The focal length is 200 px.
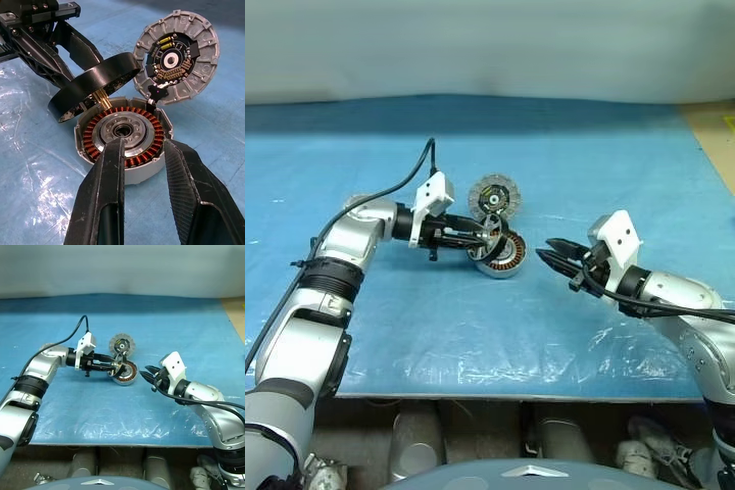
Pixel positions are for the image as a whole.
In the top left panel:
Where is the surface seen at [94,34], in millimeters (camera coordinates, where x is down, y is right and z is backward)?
(-183, -59, -419)

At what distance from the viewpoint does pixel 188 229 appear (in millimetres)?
66

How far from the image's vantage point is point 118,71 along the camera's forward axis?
0.444ft

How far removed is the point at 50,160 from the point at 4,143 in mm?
66

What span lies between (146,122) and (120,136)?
30mm

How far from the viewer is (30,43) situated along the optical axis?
16.0cm

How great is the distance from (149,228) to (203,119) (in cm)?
13.6

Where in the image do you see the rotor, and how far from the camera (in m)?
(94, 84), 0.131 m

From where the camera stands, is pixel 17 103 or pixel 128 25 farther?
pixel 128 25

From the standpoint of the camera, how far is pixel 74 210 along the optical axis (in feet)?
0.202

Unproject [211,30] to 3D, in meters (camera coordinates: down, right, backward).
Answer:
(-0.081, 0.078, -0.176)

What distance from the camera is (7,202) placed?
0.178m

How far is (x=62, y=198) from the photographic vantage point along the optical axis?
179mm

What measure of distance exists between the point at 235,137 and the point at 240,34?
257mm

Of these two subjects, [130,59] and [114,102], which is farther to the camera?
[114,102]

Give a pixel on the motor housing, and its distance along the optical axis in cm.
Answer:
(124, 134), 19.4 cm

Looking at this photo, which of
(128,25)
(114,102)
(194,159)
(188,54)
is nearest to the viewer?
(194,159)

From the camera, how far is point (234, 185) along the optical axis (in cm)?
17.5

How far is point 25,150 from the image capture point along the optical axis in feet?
0.719
